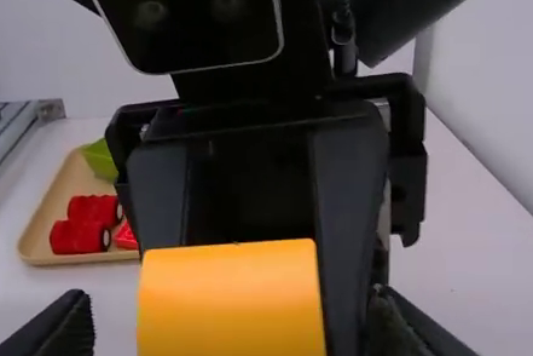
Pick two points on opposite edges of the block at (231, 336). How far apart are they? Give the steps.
Real size ≈ 3.2 cm
Opposite edges: (138, 343), (323, 330)
Apparent size = √((323 - 138)² + (343 - 330)²) = 185 px
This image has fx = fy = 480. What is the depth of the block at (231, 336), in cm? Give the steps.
Depth = focal length × real size / apparent size = 480 × 3.2 / 185 = 8.3 cm
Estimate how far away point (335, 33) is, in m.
0.19
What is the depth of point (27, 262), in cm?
50.8
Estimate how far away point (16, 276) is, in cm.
49.7
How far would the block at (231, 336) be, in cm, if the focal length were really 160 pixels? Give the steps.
Depth = focal length × real size / apparent size = 160 × 3.2 / 185 = 2.8 cm
